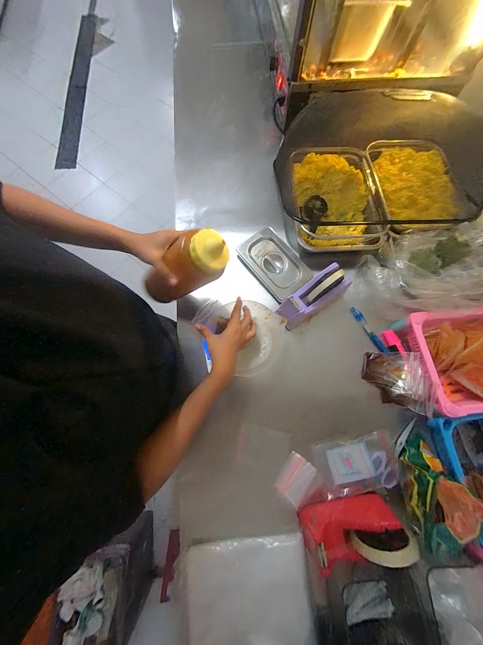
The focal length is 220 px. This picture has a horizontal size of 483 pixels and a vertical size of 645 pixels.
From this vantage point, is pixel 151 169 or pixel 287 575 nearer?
pixel 287 575

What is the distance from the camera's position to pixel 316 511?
0.40m

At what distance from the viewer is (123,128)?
201.0cm

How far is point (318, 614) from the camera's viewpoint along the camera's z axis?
1.333 ft

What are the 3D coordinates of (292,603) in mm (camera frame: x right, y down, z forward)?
(100, 546, 420)

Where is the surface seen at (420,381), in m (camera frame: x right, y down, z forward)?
(0.347, 0.114, 0.418)

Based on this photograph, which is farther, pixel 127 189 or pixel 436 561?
pixel 127 189

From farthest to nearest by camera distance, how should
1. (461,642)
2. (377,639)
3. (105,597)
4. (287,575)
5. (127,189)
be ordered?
1. (127,189)
2. (105,597)
3. (287,575)
4. (377,639)
5. (461,642)

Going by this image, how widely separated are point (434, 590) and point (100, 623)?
86.7 centimetres

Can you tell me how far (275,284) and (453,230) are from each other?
0.39 metres

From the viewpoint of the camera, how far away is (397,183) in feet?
1.73

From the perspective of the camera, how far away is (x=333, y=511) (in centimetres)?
38.9

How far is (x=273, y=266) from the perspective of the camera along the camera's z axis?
0.53 meters

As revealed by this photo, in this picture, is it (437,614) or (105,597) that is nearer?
(437,614)

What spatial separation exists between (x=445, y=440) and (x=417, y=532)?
6.32 inches

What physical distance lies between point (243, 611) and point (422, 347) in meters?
0.60

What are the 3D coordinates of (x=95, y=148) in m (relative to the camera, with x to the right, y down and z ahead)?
(-1.251, -1.491, 1.856)

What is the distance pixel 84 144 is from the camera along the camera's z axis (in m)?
1.82

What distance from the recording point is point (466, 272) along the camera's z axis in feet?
1.26

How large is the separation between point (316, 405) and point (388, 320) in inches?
9.84

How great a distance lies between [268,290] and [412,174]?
1.486 feet

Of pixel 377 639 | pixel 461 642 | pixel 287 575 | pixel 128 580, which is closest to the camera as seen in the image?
pixel 461 642

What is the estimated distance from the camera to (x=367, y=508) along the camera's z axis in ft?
1.26
